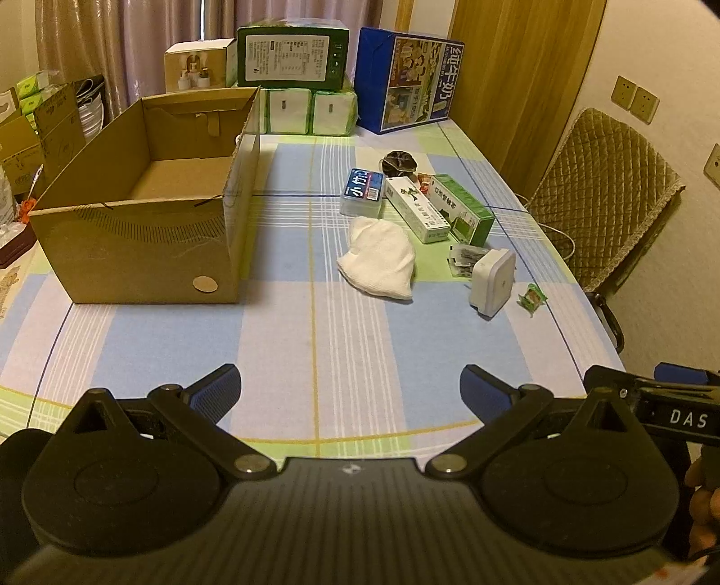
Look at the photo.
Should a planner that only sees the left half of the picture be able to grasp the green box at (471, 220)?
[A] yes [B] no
B
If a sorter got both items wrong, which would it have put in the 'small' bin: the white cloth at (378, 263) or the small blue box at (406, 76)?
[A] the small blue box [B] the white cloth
A
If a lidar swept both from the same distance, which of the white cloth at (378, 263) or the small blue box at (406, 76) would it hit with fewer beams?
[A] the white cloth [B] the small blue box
A
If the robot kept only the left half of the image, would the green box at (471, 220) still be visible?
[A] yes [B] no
B
